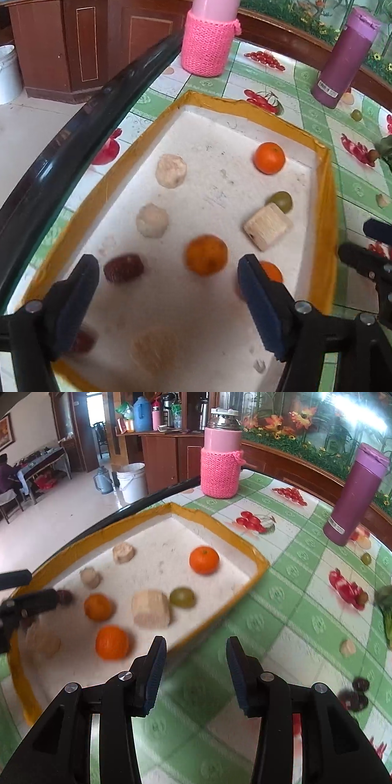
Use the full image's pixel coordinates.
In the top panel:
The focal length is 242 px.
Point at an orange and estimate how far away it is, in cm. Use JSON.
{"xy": [206, 254], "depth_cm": 16.7}
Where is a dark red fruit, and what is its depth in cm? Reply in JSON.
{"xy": [124, 269], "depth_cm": 16.3}
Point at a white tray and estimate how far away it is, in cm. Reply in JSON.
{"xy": [326, 195], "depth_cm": 20.4}
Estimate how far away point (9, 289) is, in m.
0.151
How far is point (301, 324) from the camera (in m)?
0.063
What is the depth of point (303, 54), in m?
0.899
